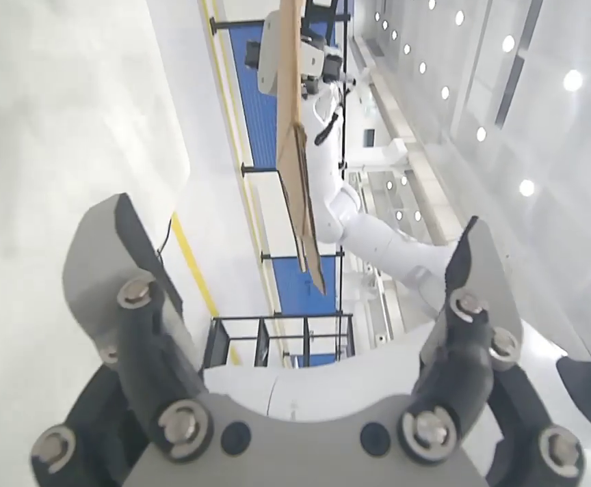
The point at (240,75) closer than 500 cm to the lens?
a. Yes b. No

a.

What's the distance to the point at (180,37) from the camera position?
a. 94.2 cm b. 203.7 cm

b.

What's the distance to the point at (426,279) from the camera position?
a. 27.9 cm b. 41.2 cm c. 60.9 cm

c.

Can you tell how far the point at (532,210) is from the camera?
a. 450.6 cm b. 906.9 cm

a.

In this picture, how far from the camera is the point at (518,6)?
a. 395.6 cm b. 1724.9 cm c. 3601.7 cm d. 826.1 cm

a.

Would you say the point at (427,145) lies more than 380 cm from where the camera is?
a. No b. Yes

b.

